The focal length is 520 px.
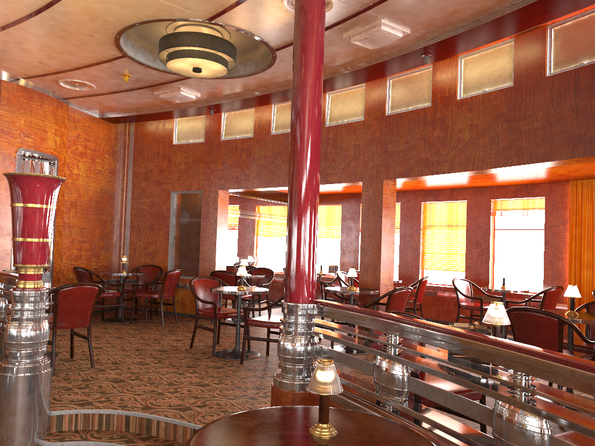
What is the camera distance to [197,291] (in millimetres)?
5933

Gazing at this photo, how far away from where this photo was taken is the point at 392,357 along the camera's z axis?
2589 millimetres

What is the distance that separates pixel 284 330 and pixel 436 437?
4.02 ft

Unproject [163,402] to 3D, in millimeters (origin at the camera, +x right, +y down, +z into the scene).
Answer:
(-1006, 1297, 3869)

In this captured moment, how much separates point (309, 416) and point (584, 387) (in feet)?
3.14

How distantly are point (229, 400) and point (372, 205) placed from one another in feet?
10.6

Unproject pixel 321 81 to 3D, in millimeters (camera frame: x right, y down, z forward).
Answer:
(157, -970, 3349)

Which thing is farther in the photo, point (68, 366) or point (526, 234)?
point (526, 234)

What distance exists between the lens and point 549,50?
15.5ft

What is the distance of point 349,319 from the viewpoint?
295 cm

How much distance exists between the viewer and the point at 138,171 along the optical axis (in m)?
8.93

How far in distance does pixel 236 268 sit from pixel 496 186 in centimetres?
444

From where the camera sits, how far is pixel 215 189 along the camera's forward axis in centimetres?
819

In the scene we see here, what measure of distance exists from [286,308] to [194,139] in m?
5.84

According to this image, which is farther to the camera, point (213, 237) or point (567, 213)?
point (213, 237)

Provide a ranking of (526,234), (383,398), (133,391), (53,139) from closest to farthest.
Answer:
(383,398) < (133,391) < (53,139) < (526,234)

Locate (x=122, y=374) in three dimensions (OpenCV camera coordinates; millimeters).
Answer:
(-1568, 1300, 4626)

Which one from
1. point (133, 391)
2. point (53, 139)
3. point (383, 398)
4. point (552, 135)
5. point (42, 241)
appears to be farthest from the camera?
point (53, 139)

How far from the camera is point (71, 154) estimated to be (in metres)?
7.70

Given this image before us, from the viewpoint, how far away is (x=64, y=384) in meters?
4.25

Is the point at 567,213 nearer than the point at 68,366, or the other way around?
the point at 68,366

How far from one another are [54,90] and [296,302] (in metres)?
5.51

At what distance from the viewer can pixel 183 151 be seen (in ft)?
28.0
